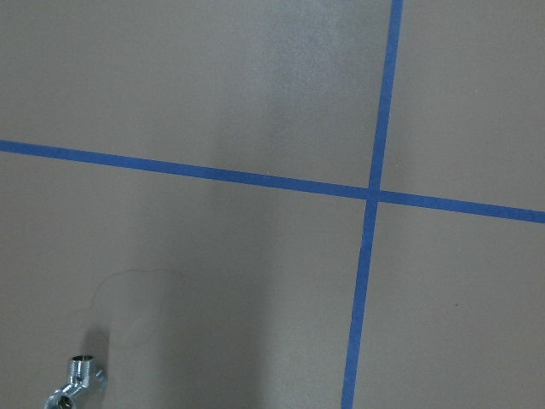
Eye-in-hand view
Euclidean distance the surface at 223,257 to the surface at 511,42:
322 millimetres
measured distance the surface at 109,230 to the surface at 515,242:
357 millimetres
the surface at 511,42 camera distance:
352 millimetres
